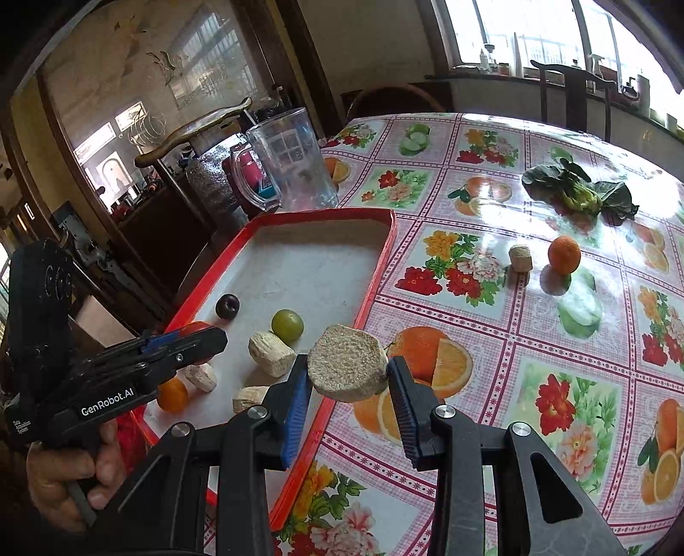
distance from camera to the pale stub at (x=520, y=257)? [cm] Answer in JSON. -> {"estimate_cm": 19.2}
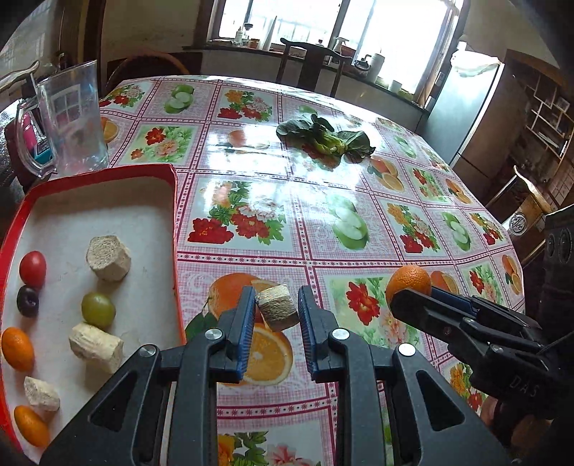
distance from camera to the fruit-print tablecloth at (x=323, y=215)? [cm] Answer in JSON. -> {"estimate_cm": 25.1}
